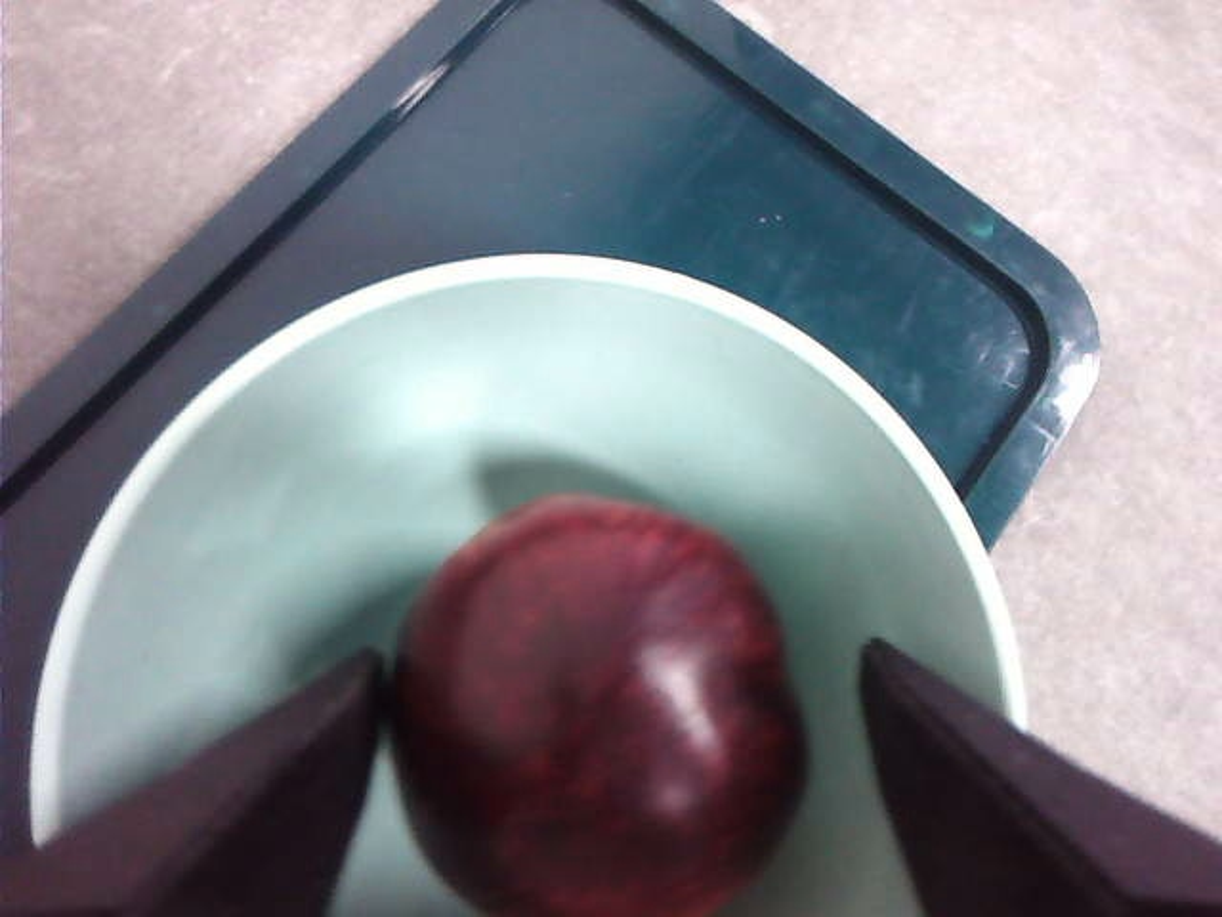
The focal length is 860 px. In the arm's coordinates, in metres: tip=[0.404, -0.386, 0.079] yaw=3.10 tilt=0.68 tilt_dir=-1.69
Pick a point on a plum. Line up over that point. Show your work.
Plum: at (600, 707)
Going straight down, the gripper lands at: (632, 668)
Error right in the picture ~ -0.006 m
Error up in the picture ~ -0.006 m
Picture right, in the arm's axes = (cos(yaw), sin(yaw)) = (cos(3.10), sin(3.10)) = (-0.999, 0.042)
Picture up, in the arm's axes = (-sin(yaw), cos(yaw)) = (-0.042, -0.999)
Move = error right * picture right + error up * picture up = -0.006 * (-0.999, 0.042) + (-0.006) * (-0.042, -0.999) = (0.006, 0.006) m
New position = tip + move = (0.404, -0.386) + (0.006, 0.006) = (0.410, -0.380) m
Distance to move = sqrt(0.006**2 + 0.006**2) = 0.008 m
Lined up already (within 0.02 m)? 0.008 < 0.02, so yes
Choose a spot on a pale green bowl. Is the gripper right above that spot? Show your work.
Pale green bowl: at (571, 381)
Going straight down, the gripper lands at: (632, 668)
Error right in the picture ~ -0.010 m
Error up in the picture ~ 0.048 m
Picture right, in the arm's axes = (cos(yaw), sin(yaw)) = (cos(3.10), sin(3.10)) = (-0.999, 0.042)
Picture up, in the arm's axes = (-sin(yaw), cos(yaw)) = (-0.042, -0.999)
Move = error right * picture right + error up * picture up = -0.010 * (-0.999, 0.042) + 0.048 * (-0.042, -0.999) = (0.008, -0.048) m
New position = tip + move = (0.404, -0.386) + (0.008, -0.048) = (0.412, -0.434) m
Distance to move = sqrt(0.008**2 + (-0.048)**2) = 0.049 m
Lined up (within 0.02 m)? 0.049 >= 0.02, so no
